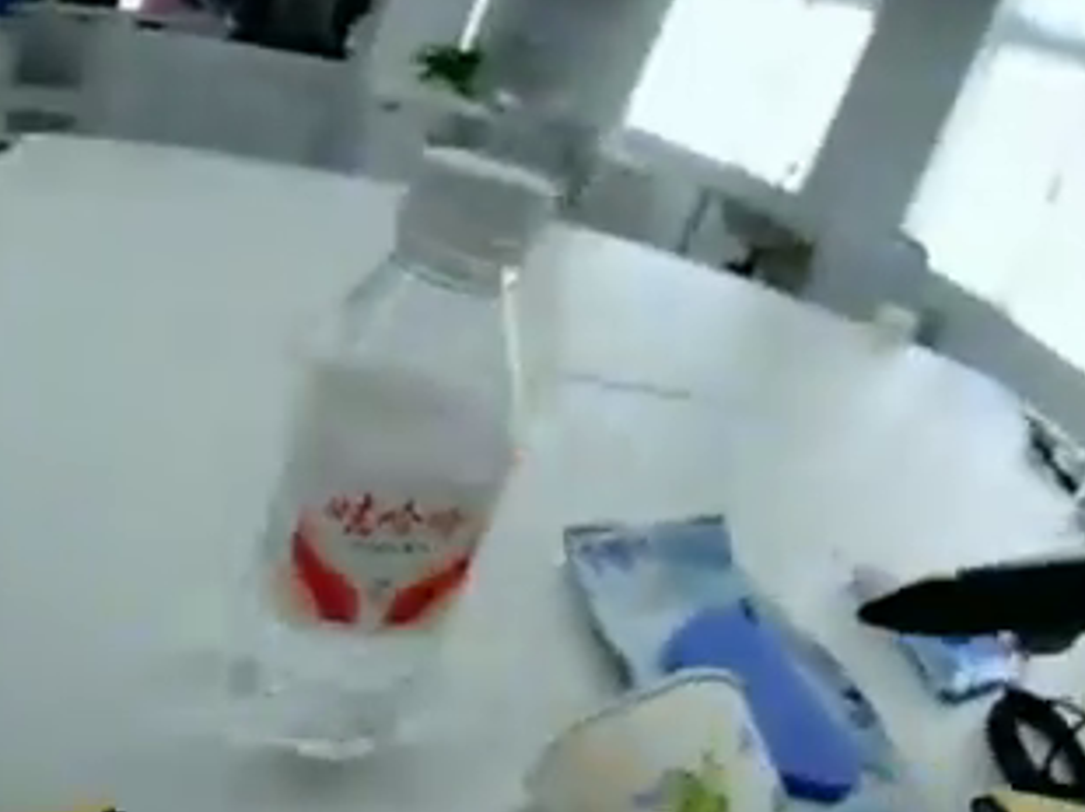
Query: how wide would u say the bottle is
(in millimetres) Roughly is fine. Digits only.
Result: 50
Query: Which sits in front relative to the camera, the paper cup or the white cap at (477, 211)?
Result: white cap
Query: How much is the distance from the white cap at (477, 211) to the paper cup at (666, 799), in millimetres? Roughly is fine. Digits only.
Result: 149
